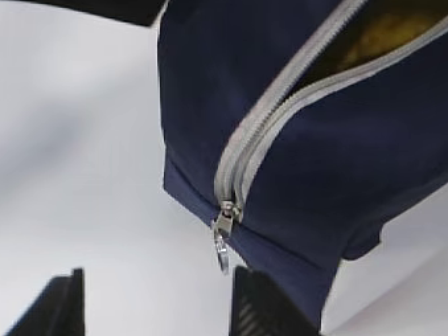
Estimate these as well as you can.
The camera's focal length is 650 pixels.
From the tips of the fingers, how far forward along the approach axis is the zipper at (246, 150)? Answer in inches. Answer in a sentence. Measured along the approach axis, the fingertips are short of the zipper at (246, 150) by 4.5 inches.
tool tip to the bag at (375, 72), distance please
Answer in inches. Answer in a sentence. From the fingertips, the distance to the bag at (375, 72) comes to 5.4 inches.
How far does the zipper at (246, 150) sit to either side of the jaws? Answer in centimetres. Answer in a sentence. Taken left-right from the claw, the zipper at (246, 150) is located 3.5 centimetres to the right.
